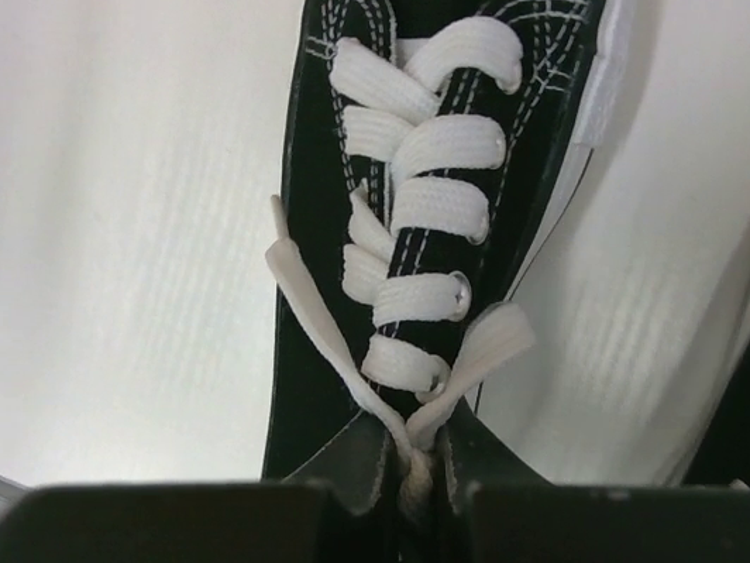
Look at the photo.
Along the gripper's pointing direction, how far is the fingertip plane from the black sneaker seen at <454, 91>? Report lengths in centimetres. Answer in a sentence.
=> Looking down the gripper's axis, the fingertips are behind the black sneaker seen at <454, 91> by 2.1 centimetres.
